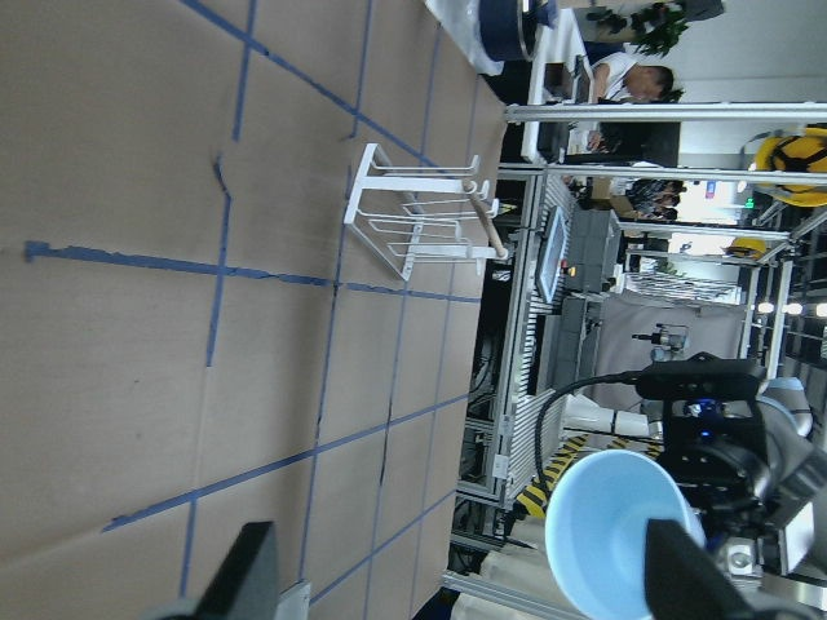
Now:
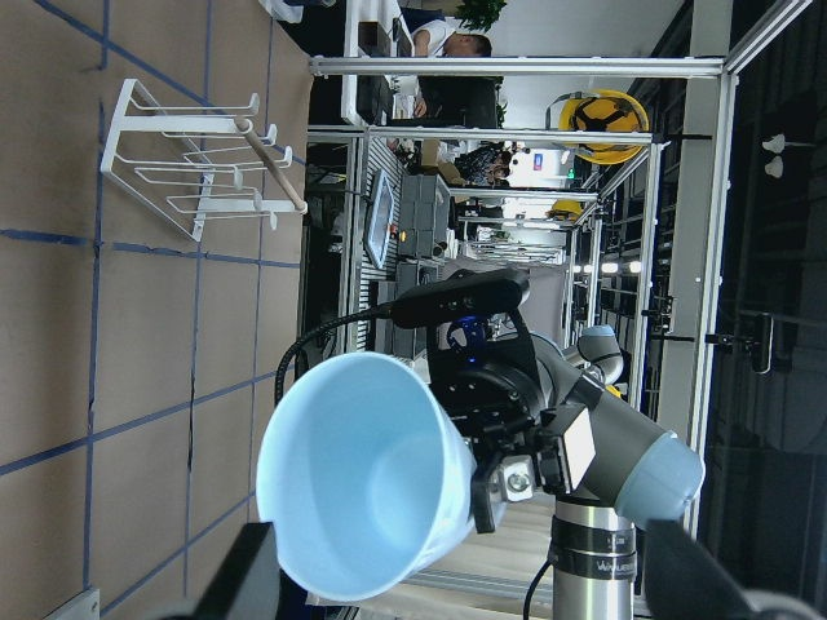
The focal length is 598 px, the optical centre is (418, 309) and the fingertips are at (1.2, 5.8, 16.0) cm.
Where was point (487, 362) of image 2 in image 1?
[720, 437]
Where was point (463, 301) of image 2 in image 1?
[702, 385]
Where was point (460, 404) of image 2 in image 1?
[691, 474]
